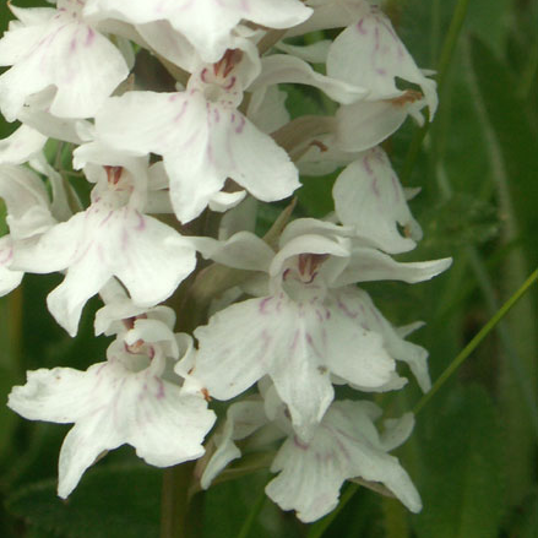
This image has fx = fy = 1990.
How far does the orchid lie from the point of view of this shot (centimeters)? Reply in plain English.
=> The depth at the orchid is 13.8 cm.
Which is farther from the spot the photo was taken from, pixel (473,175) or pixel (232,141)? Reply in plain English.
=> Of pixel (473,175) and pixel (232,141), the one farther from the camera is pixel (473,175).
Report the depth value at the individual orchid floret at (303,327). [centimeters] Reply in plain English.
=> The camera is separated from the individual orchid floret at (303,327) by 14.1 cm.
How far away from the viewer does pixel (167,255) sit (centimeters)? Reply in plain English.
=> The distance between the lens and pixel (167,255) is 13.8 cm.
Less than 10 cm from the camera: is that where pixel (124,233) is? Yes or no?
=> No
